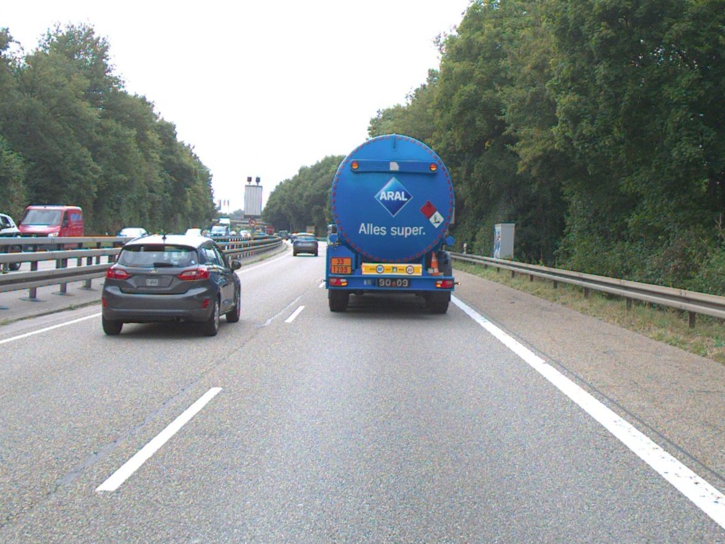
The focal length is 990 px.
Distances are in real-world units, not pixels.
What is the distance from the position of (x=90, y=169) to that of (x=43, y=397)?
71638 millimetres

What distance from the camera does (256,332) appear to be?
15.8 meters

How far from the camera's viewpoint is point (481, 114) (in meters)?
45.9

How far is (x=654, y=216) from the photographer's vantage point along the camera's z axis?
1126 inches

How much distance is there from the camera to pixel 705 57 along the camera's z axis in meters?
24.7

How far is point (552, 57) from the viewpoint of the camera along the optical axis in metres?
33.6

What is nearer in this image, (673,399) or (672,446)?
(672,446)

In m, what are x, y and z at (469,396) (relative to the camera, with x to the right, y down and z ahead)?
(1.04, 1.16, 9.65)

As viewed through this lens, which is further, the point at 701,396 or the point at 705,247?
the point at 705,247

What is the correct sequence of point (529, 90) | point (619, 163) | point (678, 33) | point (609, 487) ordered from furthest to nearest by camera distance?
point (529, 90)
point (619, 163)
point (678, 33)
point (609, 487)

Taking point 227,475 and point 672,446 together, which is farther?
point 672,446

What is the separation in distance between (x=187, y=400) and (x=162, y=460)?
255 centimetres

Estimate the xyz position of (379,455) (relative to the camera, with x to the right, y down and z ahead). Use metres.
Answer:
(0.12, 1.23, 7.03)

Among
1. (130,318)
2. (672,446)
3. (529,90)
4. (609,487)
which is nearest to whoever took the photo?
(609,487)

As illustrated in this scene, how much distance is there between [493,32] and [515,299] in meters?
23.8

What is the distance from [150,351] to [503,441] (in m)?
6.73

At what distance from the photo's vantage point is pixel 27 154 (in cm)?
7623

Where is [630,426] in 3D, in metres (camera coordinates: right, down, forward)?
(2.22, 1.22, 8.16)

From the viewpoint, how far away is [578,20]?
25739 millimetres

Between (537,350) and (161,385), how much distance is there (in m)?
5.83

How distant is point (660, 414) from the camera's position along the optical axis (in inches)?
340

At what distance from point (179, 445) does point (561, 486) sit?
276 centimetres

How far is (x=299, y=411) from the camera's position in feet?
28.3
